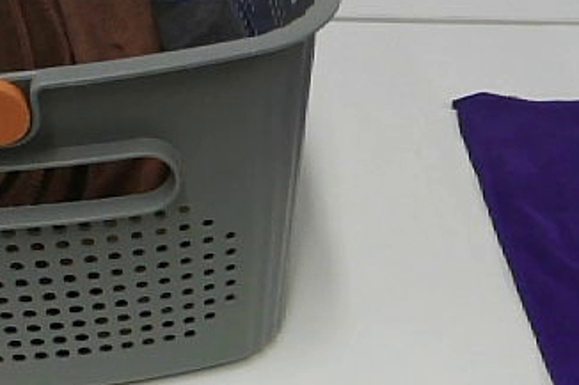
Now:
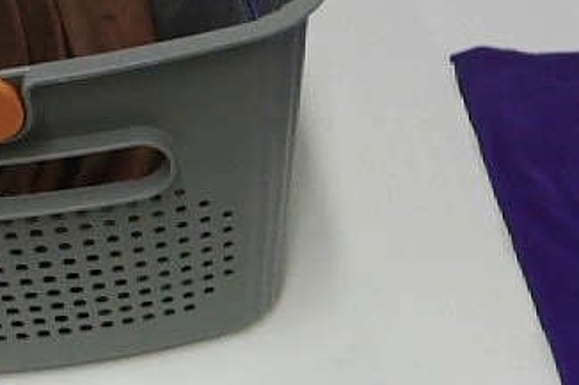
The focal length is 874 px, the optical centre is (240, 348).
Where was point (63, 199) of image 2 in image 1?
[65, 211]
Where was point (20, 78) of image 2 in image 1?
[27, 81]
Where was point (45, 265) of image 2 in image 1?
[45, 281]
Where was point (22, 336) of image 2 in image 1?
[19, 357]
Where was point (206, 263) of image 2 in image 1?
[208, 286]
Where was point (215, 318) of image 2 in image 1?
[216, 346]
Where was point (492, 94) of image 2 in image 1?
[494, 138]
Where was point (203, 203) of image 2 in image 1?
[206, 222]
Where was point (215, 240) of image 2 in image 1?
[218, 262]
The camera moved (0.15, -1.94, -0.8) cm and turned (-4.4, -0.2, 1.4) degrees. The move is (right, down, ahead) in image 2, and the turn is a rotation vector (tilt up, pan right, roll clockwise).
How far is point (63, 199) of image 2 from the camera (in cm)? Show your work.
Same point in image 1: (65, 211)
Lens distortion: small
Corrected for the turn = (65, 211) rotated by (4.4, 0.2, -1.4) degrees = (61, 146)
Disparity in y = 146 - 199 = -53 px
Pixels from centre = 146 - 348 = -202 px
Depth = (focal length * move down - pixels from centre * move ahead) / disparity = (874 * (-1.94) - (-202) * (-0.8)) / (-53) = (-1695.56 - 161.6) / (-53) = -1857.16 / (-53) = 35.0 cm
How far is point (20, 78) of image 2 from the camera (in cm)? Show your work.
Same point in image 1: (27, 81)
Lens distortion: small
Corrected for the turn = (27, 81) rotated by (4.4, 0.2, -1.4) degrees = (17, 11)
Disparity in y = 11 - 78 = -67 px
Pixels from centre = 11 - 348 = -337 px
Depth = (focal length * move down - pixels from centre * move ahead) / disparity = (874 * (-1.94) - (-337) * (-0.8)) / (-67) = (-1695.56 - 269.6) / (-67) = -1965.16 / (-67) = 29.3 cm
